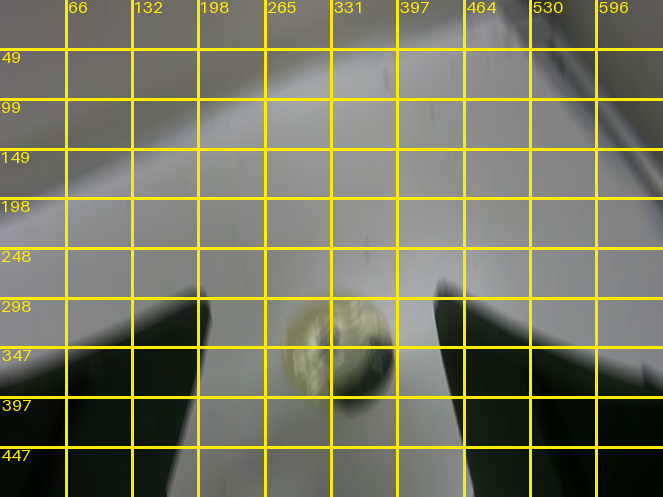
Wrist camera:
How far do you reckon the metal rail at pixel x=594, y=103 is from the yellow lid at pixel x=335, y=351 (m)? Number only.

0.293

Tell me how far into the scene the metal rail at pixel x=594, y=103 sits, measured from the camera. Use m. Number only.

0.324

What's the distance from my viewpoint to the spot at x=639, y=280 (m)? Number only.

0.283

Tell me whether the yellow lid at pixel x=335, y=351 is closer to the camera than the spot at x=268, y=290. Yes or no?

Yes.

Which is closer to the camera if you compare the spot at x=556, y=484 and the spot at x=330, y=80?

spot at x=556, y=484

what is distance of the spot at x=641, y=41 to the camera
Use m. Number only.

0.294

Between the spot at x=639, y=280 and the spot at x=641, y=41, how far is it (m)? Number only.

0.167

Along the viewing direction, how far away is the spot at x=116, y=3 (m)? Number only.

0.217

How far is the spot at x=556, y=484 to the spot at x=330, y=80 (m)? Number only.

0.319

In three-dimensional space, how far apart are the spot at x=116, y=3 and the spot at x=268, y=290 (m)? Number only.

0.185

